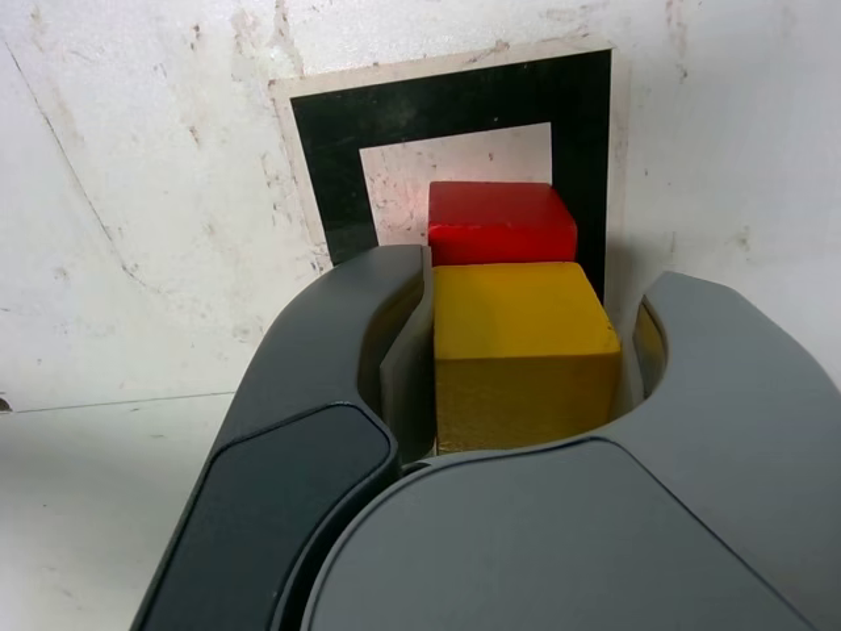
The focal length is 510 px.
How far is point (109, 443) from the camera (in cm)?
24.0
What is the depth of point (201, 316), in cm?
20.2
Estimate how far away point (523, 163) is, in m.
0.168
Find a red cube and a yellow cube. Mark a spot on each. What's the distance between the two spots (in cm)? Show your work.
Red cube: at (482, 222), depth ≈ 13.8 cm
Yellow cube: at (501, 322), depth ≈ 11.3 cm
Difference across the image ≈ 2.7 cm
Depth difference = 13.8 - 11.3 = 2.5 cm
Total distance = √(difference across the image² + depth difference²) = √(2.7² + 2.5²) = 3.7 cm
